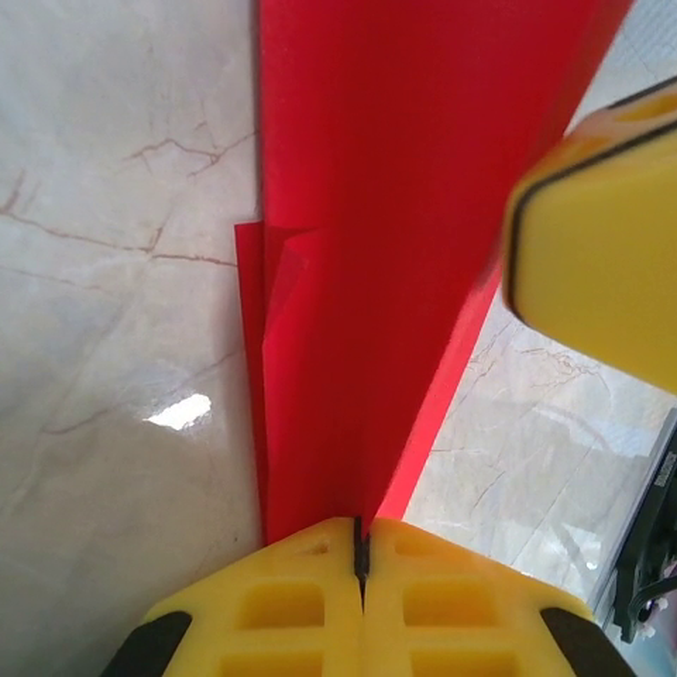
<question>Robot, is the paper at <367, 212> under 9 centimetres from your finger tips? Yes or no?</question>
<answer>yes</answer>
